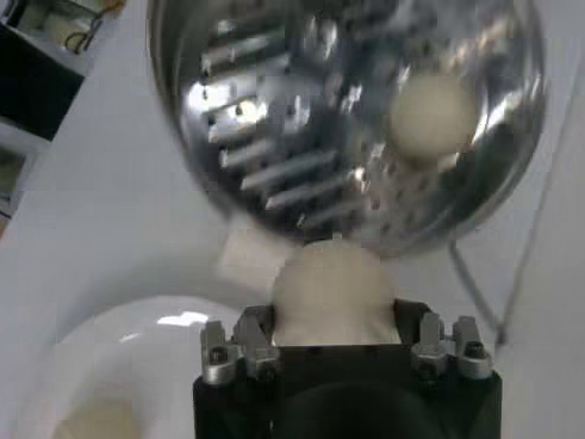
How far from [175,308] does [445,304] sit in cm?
32.7

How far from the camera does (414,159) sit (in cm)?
34.1

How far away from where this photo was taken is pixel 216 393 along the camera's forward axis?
0.469 feet

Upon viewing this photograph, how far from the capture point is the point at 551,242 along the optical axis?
503mm

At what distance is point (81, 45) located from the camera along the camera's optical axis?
1086 mm

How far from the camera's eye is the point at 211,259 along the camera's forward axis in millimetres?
471

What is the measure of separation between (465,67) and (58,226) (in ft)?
1.495

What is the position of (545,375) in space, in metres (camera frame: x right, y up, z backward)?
(0.328, -0.202, -0.476)

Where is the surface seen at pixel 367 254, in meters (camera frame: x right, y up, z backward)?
(0.047, -0.022, -0.242)

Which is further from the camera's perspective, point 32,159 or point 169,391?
point 32,159

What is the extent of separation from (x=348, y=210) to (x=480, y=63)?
17.5 cm

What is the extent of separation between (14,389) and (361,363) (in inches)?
17.61

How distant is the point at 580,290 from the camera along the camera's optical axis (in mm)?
496

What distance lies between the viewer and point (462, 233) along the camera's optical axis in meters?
0.271

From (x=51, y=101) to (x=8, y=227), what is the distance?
588 mm

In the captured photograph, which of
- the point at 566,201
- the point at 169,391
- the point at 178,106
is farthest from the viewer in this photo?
the point at 566,201

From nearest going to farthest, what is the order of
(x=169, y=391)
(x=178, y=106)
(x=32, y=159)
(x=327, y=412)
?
(x=327, y=412) → (x=178, y=106) → (x=169, y=391) → (x=32, y=159)

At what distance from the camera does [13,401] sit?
0.436 meters

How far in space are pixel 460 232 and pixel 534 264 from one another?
31.2 centimetres

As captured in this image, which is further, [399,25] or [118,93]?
[118,93]

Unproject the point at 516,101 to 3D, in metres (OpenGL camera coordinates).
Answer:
(0.179, 0.094, -0.299)

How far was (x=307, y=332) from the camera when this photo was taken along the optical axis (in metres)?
0.229
